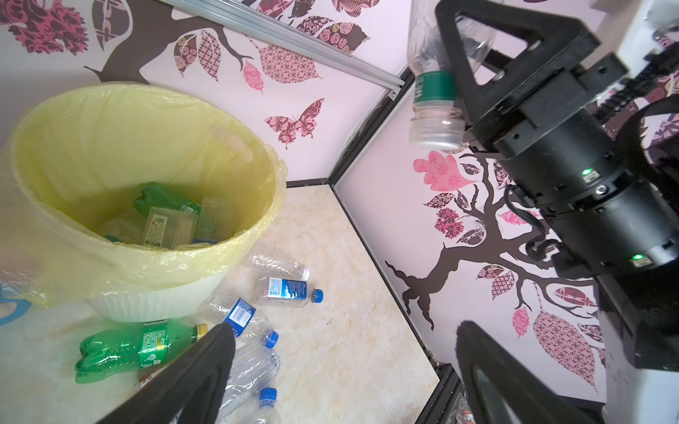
### One statement says the green bottle at (138,346) is right of the image centre; another says it is left. Which should be accepted, the second or the first?
the second

### If the arm reached for the image centre instead of the yellow bag at (109,137), which way would it need to shift to reach the yellow bag at (109,137), left or right?
left

